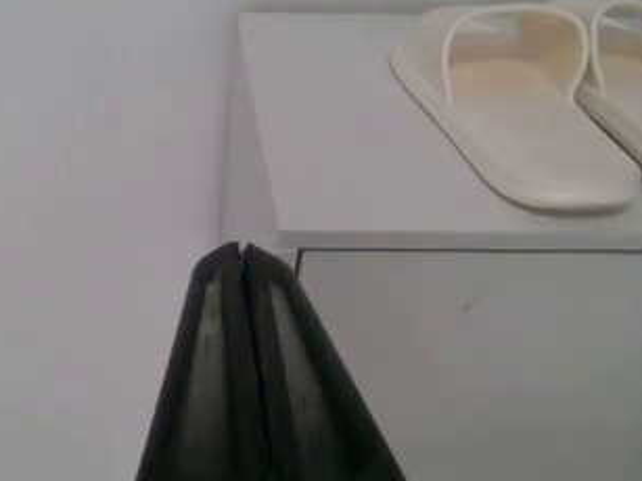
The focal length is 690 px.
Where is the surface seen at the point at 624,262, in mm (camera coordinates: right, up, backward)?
(123, -10, -311)

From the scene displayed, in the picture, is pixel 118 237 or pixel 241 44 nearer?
pixel 241 44

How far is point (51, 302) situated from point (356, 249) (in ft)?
1.286

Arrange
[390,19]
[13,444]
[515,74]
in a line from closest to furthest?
[515,74], [390,19], [13,444]

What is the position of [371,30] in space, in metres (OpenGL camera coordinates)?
(0.028, 0.132, -0.454)

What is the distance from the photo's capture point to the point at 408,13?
0.508m

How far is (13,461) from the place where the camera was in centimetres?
68.4

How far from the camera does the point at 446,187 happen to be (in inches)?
11.99

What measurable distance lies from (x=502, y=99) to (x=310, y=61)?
108 millimetres

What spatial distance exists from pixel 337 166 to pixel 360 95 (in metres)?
0.077

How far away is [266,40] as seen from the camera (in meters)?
0.420

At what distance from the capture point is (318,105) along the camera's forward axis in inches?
13.90

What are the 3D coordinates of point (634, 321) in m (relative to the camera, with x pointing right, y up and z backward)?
(0.138, -0.037, -0.334)

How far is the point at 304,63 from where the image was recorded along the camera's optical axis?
39.8cm

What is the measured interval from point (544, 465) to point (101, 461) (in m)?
0.495

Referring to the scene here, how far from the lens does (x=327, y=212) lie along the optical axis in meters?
0.274

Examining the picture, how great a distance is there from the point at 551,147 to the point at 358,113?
0.089 metres

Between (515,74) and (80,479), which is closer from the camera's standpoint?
(515,74)

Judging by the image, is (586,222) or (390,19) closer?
(586,222)

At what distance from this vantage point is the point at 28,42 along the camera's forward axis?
1.477ft

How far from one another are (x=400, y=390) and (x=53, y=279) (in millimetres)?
354

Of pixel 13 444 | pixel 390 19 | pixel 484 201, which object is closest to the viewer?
pixel 484 201

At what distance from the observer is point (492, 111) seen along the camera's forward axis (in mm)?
345
